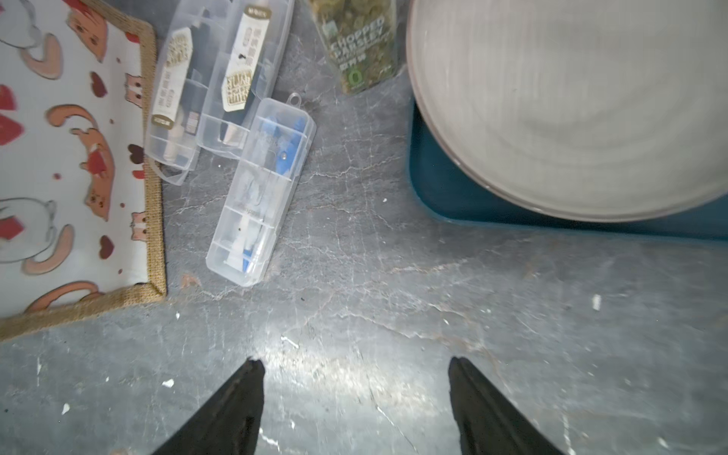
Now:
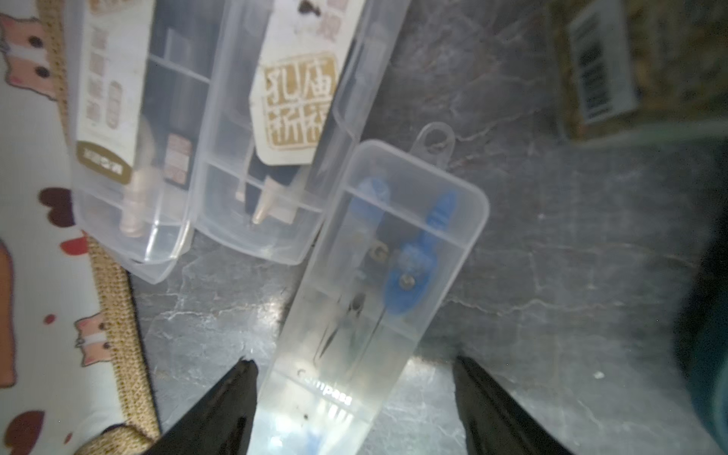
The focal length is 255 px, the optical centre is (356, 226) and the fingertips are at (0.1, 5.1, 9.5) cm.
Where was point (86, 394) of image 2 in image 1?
[130, 256]
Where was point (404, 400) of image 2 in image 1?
[299, 235]
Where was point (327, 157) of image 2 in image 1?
[251, 108]
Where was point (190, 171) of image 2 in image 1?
[198, 125]
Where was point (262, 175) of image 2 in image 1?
[227, 120]
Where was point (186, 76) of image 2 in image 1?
[199, 86]
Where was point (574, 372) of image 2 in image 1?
[374, 201]
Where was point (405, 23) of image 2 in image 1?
[282, 61]
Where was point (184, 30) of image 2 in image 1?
[199, 69]
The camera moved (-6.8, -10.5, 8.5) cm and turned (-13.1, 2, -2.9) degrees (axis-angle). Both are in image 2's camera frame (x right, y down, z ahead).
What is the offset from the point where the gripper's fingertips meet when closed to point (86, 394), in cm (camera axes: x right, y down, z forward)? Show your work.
Match in image 1: (130, 256)
Lens distortion: small
Corrected for the turn = (130, 256) rotated by (13.1, -2, 2.9) degrees = (113, 185)
Shift in y = 185 - 394 = -209 px
Pixels from centre = 185 - 226 = -41 px
Depth = (focal length * move down - pixels from centre * move ahead) / shift = (255 * (-10.5) - (-41) * 8.5) / (-209) = (-2677.5 - (-348.5)) / (-209) = -2329 / (-209) = 11.1 cm
Right of the camera ~ -11.8 cm
Down from the camera ~ 6.9 cm
From the fingertips = (right, down, depth) - fingertips = (-11.8, 6.9, 11.1) - (0.1, 5.1, 9.5) = (-11.9, 1.8, 1.6) cm
Between the fingers? no
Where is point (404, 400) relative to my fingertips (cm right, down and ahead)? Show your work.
Match in image 1: (299, 235)
Lens distortion: small
Corrected for the turn = (299, 235) rotated by (13.1, -2, 2.9) degrees = (289, 173)
Shift in y = 173 - 400 = -227 px
Pixels from centre = 173 - 226 = -53 px
Depth = (focal length * move down - pixels from centre * move ahead) / shift = (255 * (-10.5) - (-53) * 8.5) / (-227) = (-2677.5 - (-450.5)) / (-227) = -2227 / (-227) = 9.8 cm
Right of the camera ~ 1.9 cm
Down from the camera ~ 6.2 cm
From the fingertips = (right, down, depth) - fingertips = (1.9, 6.2, 9.8) - (0.1, 5.1, 9.5) = (1.8, 1.1, 0.3) cm
Between the fingers? maybe
